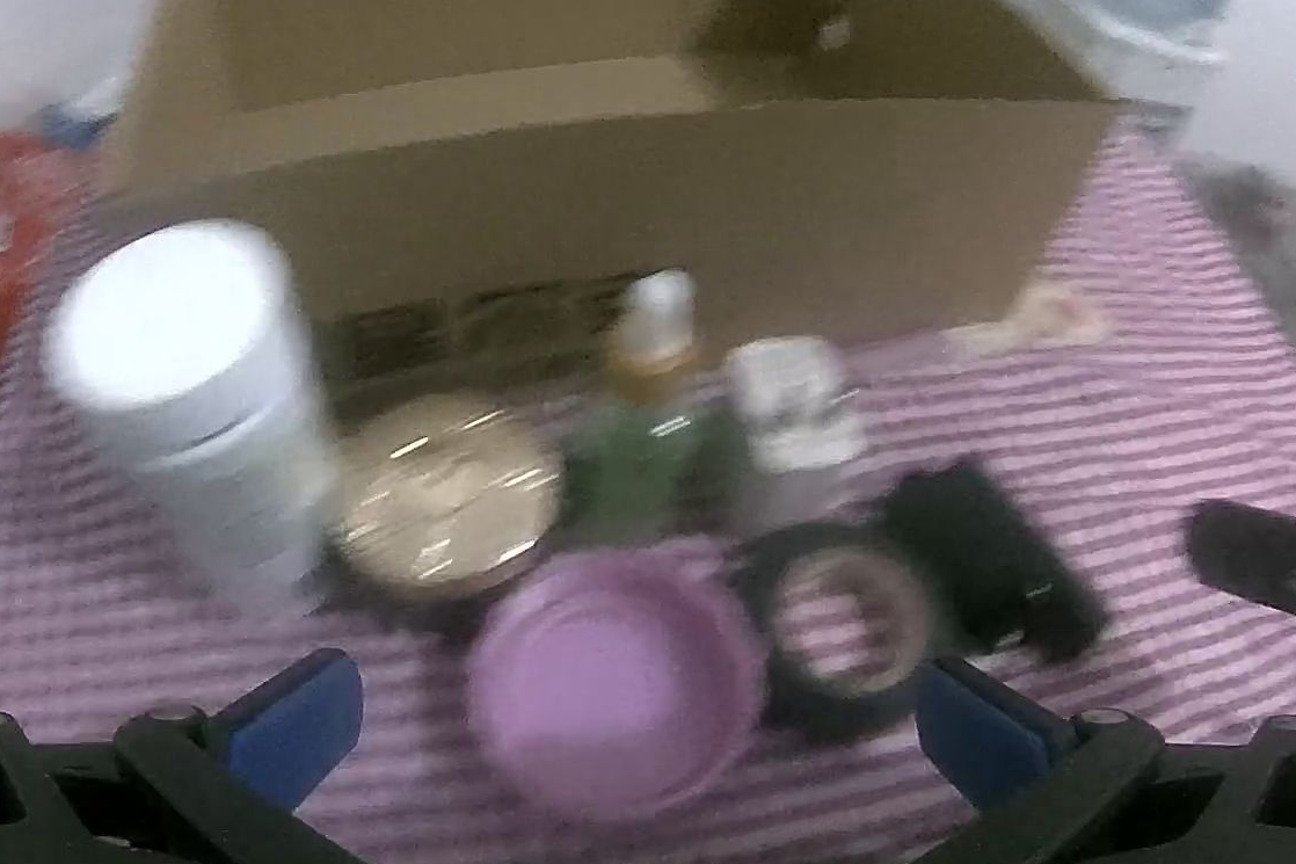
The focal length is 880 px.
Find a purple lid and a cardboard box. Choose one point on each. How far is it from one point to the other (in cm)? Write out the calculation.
Purple lid: at (620, 675), depth ≈ 21.1 cm
Cardboard box: at (485, 94), depth ≈ 37.5 cm
Offset across the image ≈ 23.1 cm
Depth offset = 37.5 − 21.1 = 16.4 cm
Straight-line distance = √(offset across the image² + depth offset²) = √(23.1² + 16.4²) = 28.3 cm
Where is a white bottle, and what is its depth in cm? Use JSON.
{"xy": [175, 350], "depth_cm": 13.4}
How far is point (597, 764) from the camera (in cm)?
19.8
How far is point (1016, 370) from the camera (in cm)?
31.2
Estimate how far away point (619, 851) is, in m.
0.196
